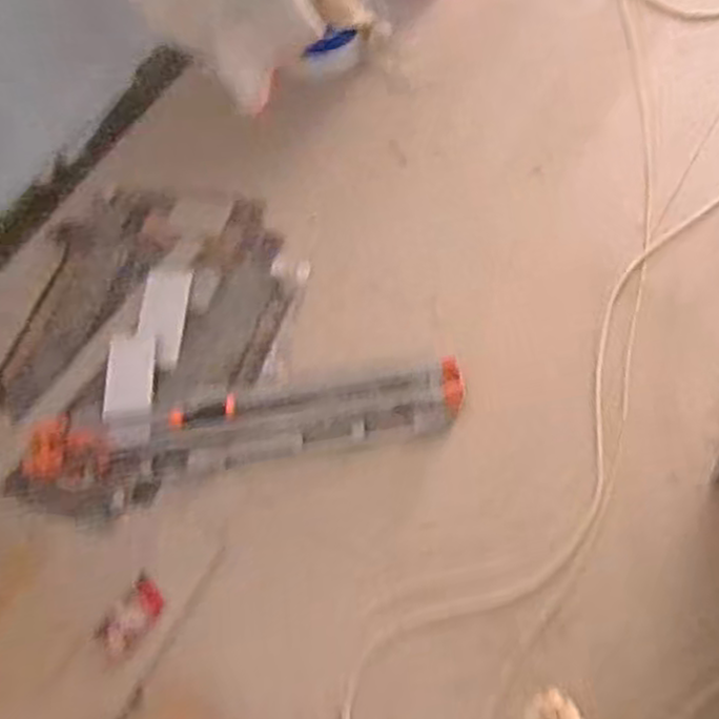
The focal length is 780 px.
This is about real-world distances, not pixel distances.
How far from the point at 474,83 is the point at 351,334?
0.685 metres

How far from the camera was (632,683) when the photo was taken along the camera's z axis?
1335mm

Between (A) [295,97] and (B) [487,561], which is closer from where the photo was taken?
(B) [487,561]

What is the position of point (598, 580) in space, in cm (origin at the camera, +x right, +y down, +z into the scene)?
(42.8, 37.9, 137.7)

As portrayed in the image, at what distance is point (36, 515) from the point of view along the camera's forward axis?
1636 millimetres

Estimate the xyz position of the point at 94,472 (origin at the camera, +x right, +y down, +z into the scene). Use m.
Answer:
(-0.467, 0.191, 1.617)

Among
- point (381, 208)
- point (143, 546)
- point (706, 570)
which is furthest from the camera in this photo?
point (381, 208)

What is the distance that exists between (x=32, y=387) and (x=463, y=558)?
3.004ft

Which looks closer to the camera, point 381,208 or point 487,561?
point 487,561

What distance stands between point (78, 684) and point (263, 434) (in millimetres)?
482

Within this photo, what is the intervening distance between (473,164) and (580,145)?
25.0cm

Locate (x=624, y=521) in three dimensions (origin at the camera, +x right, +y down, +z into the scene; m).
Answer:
(0.480, 0.283, 1.377)

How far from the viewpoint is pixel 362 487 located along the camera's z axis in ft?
4.938

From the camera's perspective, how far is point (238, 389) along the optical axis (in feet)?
5.333

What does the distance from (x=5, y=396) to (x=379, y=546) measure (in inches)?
32.07

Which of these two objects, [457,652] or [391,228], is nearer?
[457,652]

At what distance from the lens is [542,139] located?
5.590 feet

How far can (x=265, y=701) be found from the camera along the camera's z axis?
4.625 feet

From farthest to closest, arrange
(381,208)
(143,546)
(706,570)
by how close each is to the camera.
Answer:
1. (381,208)
2. (143,546)
3. (706,570)

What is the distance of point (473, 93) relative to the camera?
1.768 meters

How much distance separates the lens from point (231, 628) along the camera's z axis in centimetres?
146.8

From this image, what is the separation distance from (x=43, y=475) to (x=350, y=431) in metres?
0.574

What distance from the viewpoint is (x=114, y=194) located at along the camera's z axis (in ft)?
6.089
